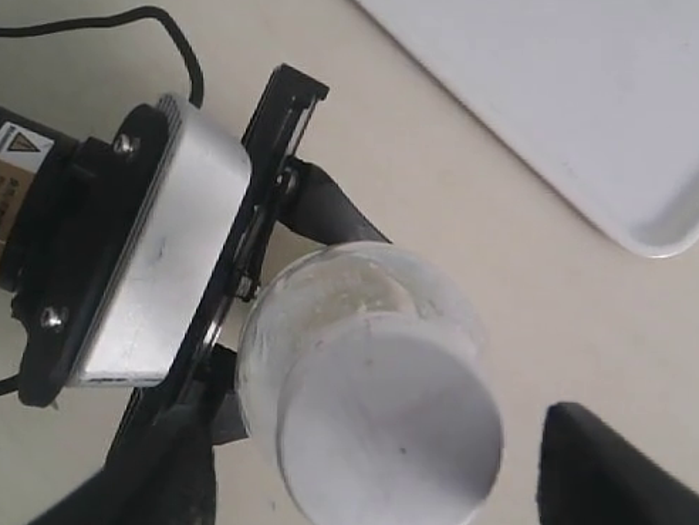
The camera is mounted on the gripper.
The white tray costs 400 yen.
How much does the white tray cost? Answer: 400 yen
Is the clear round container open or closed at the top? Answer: closed
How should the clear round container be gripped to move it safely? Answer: gently around its sides
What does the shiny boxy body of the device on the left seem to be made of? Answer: metal
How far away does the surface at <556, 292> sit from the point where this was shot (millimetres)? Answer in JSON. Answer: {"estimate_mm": 363}
